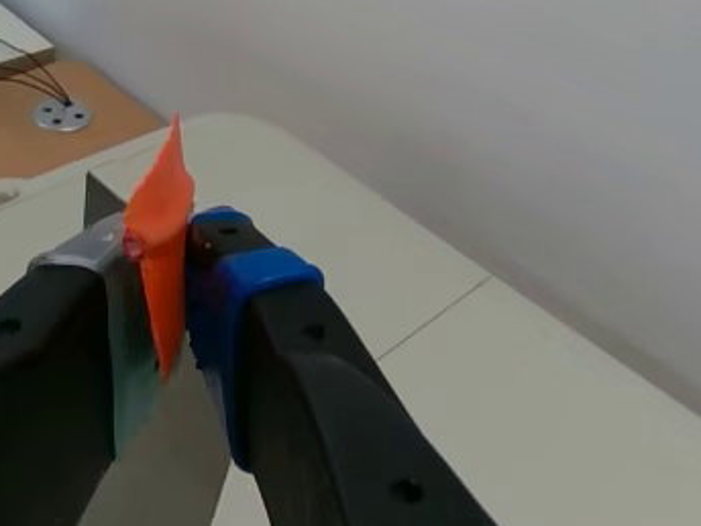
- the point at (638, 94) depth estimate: 606 mm
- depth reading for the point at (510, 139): 695 mm
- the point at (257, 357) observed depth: 97 mm
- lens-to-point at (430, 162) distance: 763 mm
